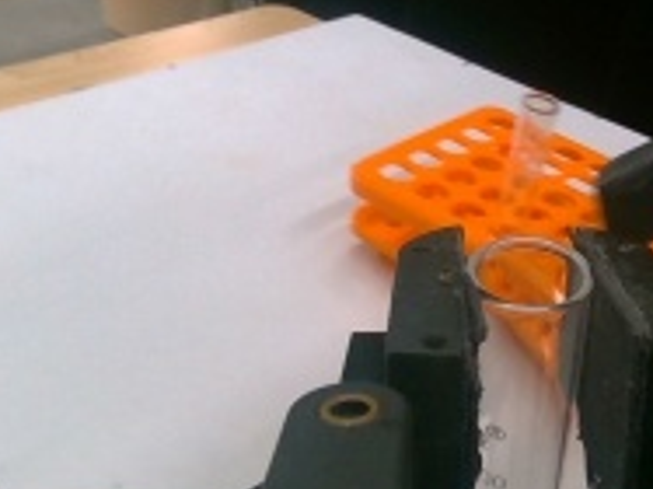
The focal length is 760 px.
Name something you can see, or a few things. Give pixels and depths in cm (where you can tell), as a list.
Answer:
- clear test tube [525,389]
- orange rack [455,179]: 38.1 cm

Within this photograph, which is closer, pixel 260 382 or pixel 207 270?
pixel 260 382

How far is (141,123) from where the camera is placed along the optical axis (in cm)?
50.3

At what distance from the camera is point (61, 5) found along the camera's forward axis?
2.490 meters

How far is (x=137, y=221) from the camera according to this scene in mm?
418

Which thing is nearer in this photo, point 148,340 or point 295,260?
point 148,340

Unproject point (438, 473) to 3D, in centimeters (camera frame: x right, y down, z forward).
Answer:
(1.2, 2.5, 8.2)

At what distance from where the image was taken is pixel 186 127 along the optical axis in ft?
1.654

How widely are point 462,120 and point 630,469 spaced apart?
0.366 m

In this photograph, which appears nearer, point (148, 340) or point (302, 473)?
point (302, 473)

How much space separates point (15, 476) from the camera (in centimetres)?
28.4

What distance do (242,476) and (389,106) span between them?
12.94 inches

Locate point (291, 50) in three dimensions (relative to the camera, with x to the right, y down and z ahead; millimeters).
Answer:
(-25, -152, 617)

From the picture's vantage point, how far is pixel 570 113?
0.546m

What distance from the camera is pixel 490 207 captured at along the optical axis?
1.162ft

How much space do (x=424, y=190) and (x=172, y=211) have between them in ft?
0.463

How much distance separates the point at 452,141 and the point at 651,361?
1.130 ft

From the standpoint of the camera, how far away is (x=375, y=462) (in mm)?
65
